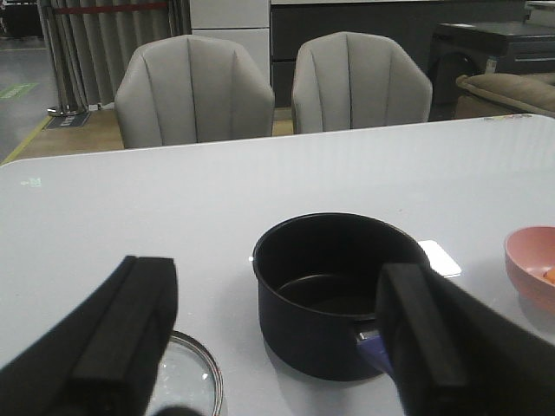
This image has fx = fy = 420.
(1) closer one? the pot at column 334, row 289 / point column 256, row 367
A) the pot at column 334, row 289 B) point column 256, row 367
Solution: B
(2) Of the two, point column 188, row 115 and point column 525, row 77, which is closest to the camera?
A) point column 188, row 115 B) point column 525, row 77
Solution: A
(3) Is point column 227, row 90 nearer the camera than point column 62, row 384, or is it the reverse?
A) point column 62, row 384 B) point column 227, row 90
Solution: A
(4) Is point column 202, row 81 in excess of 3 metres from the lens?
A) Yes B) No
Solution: B
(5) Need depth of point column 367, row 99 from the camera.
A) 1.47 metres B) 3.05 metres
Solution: A
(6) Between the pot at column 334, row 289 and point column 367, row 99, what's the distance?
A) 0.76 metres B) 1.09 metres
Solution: B
